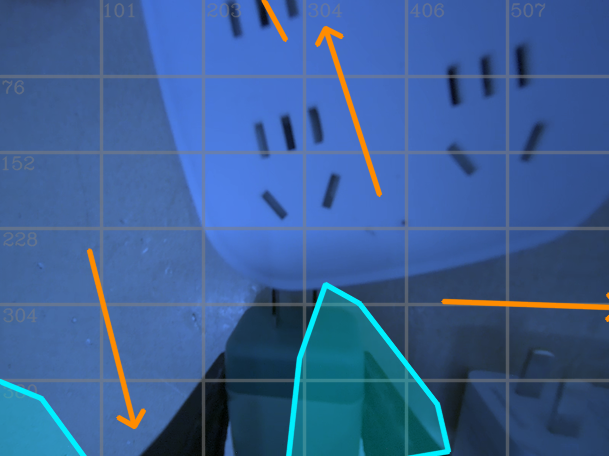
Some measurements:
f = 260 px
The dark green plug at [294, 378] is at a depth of 7.4 cm.
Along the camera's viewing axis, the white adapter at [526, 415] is 7.9 cm out.
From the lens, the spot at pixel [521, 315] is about 9.0 cm away.
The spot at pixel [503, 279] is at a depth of 8.9 cm.
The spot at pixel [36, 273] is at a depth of 10.6 cm.
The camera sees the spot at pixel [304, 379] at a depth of 7.4 cm.
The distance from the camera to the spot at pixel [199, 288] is 10.0 cm.
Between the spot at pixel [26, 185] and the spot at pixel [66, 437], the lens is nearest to the spot at pixel [26, 185].
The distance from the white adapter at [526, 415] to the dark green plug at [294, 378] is 7.0 cm.
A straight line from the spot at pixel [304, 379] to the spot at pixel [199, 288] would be 5.2 cm long.
